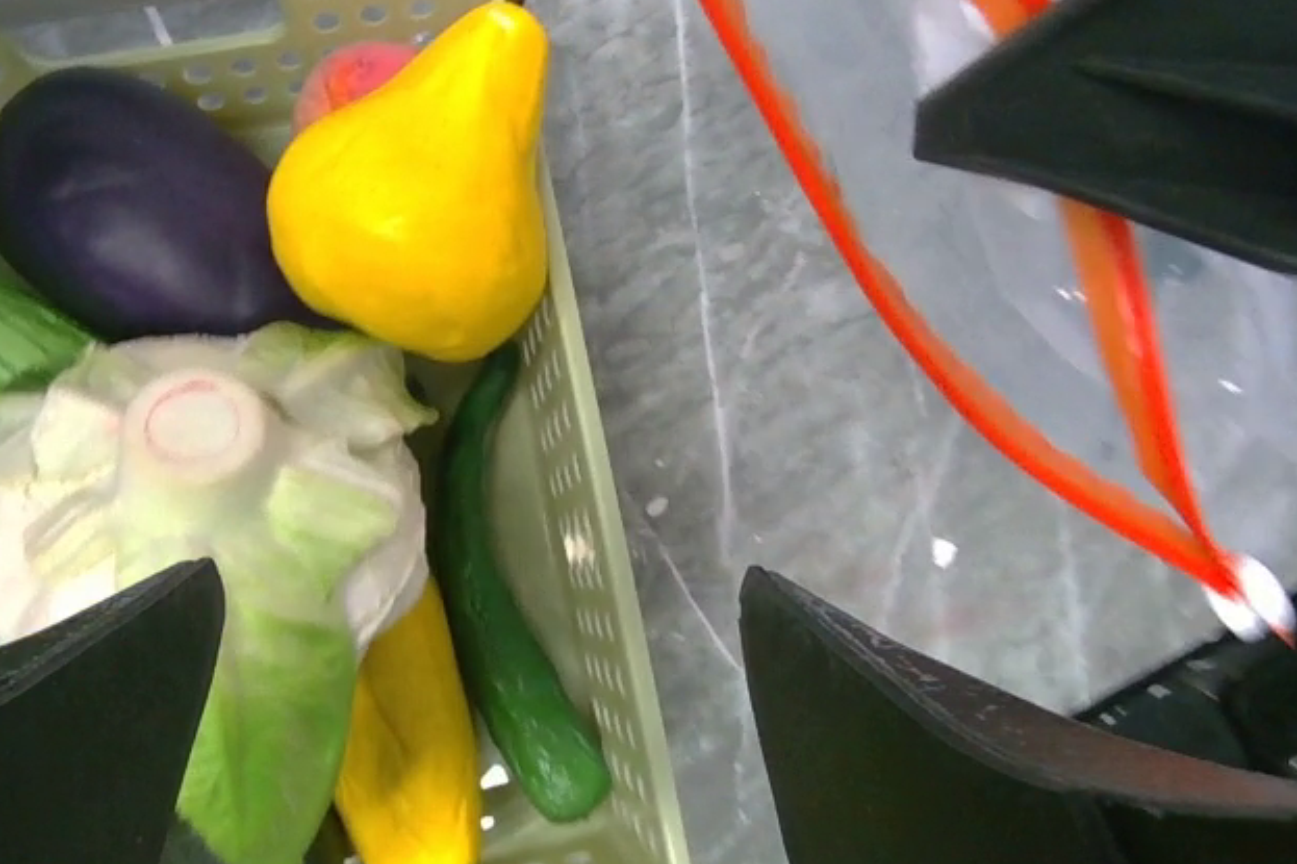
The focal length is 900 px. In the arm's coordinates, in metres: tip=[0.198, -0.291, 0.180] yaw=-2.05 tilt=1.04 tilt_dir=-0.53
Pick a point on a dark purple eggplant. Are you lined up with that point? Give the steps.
Dark purple eggplant: at (117, 184)
Spot straight below the gripper: (454, 598)
Gap right in the image ≈ -0.097 m
Gap up in the image ≈ 0.111 m
Image right, in the arm's axes = (cos(yaw), sin(yaw)) = (cos(-2.05), sin(-2.05)) = (-0.461, -0.887)
Image up, in the arm's axes = (-sin(yaw), cos(yaw)) = (0.887, -0.461)
Move = gap right · image right + gap up · image up = -0.097 · (-0.461, -0.887) + 0.111 · (0.887, -0.461) = (0.143, 0.035) m
New position = tip + move = (0.198, -0.291) + (0.143, 0.035) = (0.341, -0.256) m
Distance to move = √(0.143² + 0.035²) = 0.147 m
Lined up (within 0.02 m)? 0.147 ≥ 0.02, so no
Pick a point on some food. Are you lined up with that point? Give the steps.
Food: at (404, 205)
Spot straight below the gripper: (454, 598)
Gap right in the image ≈ -0.016 m
Gap up in the image ≈ 0.087 m
Image right, in the arm's axes = (cos(yaw), sin(yaw)) = (cos(-2.05), sin(-2.05)) = (-0.461, -0.887)
Image up, in the arm's axes = (-sin(yaw), cos(yaw)) = (0.887, -0.461)
Move = gap right · image right + gap up · image up = -0.016 · (-0.461, -0.887) + 0.087 · (0.887, -0.461) = (0.085, -0.026) m
New position = tip + move = (0.198, -0.291) + (0.085, -0.026) = (0.283, -0.317) m
Distance to move = √(0.085² + (-0.026)²) = 0.089 m
Lined up (within 0.02 m)? 0.089 ≥ 0.02, so no
